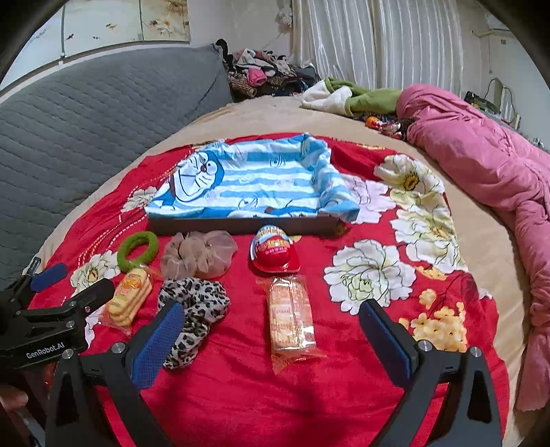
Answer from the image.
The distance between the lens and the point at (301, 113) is 87.3 cm.
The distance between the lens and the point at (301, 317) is 17.8 cm.
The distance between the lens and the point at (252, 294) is 22.5 cm.
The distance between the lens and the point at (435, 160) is 47.0 cm.
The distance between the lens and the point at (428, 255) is 22.7 cm.
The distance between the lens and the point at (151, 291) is 24.2 cm.
